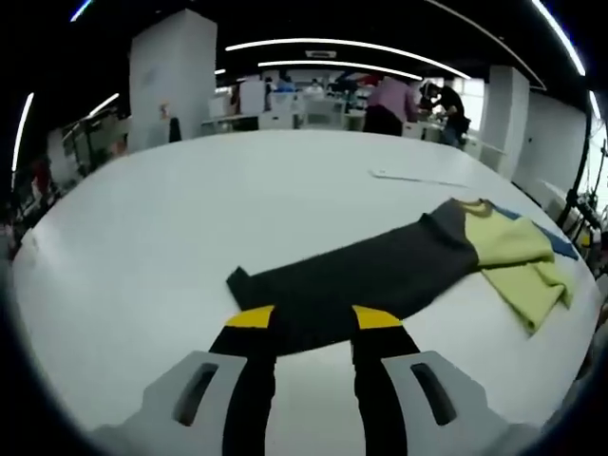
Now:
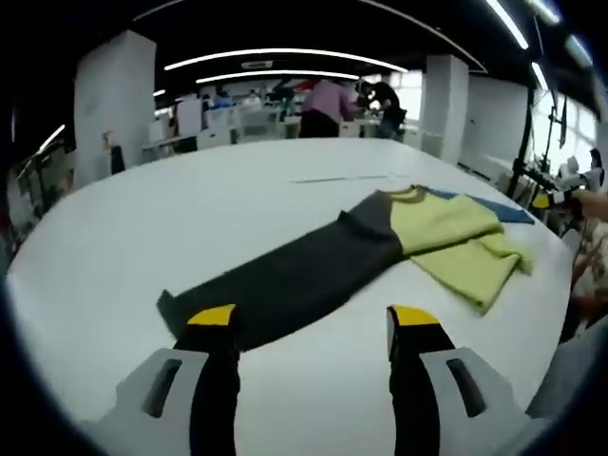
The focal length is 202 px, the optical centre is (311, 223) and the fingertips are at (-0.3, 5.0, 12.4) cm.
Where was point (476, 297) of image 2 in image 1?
[530, 318]
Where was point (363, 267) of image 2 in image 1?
[443, 273]
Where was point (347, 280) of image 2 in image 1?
[429, 284]
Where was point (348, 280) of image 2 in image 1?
[430, 284]
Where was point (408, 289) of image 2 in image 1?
[477, 300]
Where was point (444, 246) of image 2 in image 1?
[508, 264]
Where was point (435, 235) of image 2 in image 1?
[503, 252]
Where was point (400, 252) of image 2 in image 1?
[475, 263]
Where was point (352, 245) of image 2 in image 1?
[433, 249]
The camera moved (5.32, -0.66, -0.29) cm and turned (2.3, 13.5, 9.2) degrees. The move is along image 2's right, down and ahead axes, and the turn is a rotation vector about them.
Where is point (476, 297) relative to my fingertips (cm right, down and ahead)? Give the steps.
Match in image 1: (530, 318)
Lens distortion: too large to triangulate
Depth by eye ≈ 17.5 cm
Right of the camera ≈ 20.5 cm
Down from the camera ≈ 9.1 cm
Offset = (right, down, depth) - fingertips = (20.5, 9.1, 17.5) - (-0.3, 5.0, 12.4) = (20.8, 4.1, 5.1) cm
If I closed now, would that point be between the fingertips? no
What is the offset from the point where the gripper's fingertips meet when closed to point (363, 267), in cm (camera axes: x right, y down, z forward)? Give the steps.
Match in image 1: (443, 273)
Lens distortion: too large to triangulate
Depth by eye ≈ 22.2 cm
Right of the camera ≈ 5.9 cm
Down from the camera ≈ 5.0 cm
Offset = (right, down, depth) - fingertips = (5.9, 5.0, 22.2) - (-0.3, 5.0, 12.4) = (6.2, 0.0, 9.8) cm
If I closed now, would that point be between the fingertips? no
